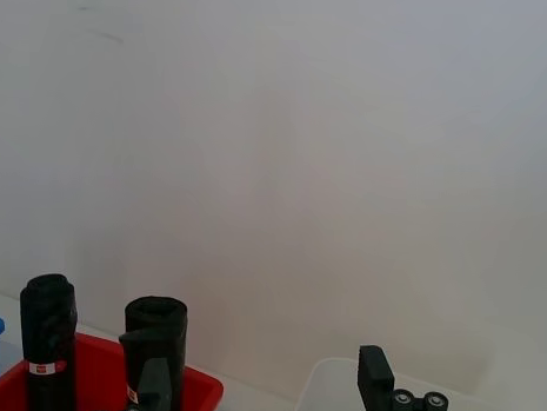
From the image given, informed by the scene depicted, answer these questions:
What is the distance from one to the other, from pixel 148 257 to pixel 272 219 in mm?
157

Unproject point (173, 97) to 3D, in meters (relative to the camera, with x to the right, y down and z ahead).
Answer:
(-0.099, -0.107, 0.457)

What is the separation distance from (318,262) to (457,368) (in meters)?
0.165

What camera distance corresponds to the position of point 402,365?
1.499ft

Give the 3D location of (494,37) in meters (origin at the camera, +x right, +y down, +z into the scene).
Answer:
(0.169, -0.128, 0.364)

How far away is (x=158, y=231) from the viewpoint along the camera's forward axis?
0.503 meters

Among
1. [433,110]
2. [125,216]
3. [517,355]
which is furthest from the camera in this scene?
[125,216]

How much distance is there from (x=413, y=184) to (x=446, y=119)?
6.0cm

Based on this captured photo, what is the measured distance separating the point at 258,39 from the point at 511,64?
0.207m

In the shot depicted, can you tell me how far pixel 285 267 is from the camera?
1.536 ft

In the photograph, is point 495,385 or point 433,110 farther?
point 495,385

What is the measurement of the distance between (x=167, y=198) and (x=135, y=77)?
0.127 metres

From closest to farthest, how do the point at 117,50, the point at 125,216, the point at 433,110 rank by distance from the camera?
the point at 433,110
the point at 117,50
the point at 125,216

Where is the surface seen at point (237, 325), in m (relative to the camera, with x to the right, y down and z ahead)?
(-0.040, 0.132, 0.505)

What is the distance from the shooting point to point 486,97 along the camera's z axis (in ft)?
1.233

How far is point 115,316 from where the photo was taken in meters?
0.555

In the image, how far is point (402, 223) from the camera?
421mm

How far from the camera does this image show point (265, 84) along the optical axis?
1.401 ft

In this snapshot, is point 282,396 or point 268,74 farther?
point 282,396

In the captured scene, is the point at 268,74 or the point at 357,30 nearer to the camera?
the point at 357,30

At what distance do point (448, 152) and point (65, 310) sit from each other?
0.338m

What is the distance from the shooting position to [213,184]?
1.538ft

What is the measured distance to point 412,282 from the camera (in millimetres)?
432
